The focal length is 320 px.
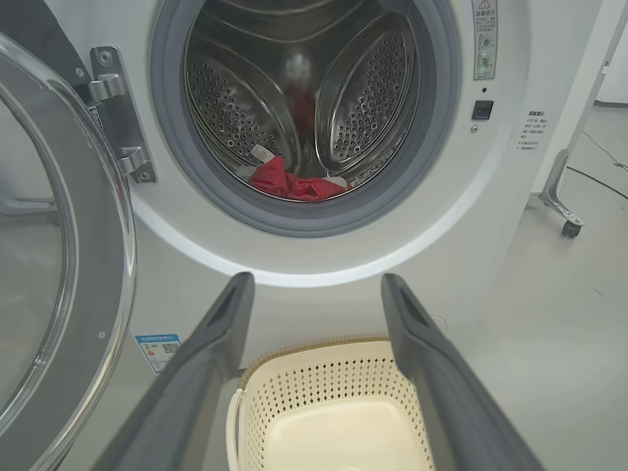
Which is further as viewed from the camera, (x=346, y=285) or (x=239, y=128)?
(x=239, y=128)

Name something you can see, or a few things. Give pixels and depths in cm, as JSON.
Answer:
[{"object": "open door", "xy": [3, 261], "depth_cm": 21.1}]

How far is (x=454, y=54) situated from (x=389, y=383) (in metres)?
0.460

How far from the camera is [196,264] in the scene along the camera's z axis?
0.405 metres

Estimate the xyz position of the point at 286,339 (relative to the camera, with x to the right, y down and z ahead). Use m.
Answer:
(-0.042, 0.164, 0.511)

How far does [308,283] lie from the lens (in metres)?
0.446

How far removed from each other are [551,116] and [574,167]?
1271 mm

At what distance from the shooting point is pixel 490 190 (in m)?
0.380

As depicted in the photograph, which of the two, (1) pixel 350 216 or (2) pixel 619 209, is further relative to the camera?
(2) pixel 619 209

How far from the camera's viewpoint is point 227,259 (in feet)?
1.404

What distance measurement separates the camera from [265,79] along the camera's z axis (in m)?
0.617

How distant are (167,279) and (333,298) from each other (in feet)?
0.737

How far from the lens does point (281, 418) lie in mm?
491

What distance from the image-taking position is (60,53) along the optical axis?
22.8 centimetres

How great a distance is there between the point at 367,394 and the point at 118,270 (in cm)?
43.7

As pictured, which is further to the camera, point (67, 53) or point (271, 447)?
point (271, 447)

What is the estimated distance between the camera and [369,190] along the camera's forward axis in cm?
41.3

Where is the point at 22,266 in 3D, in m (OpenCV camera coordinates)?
(-0.201, 0.022, 0.221)
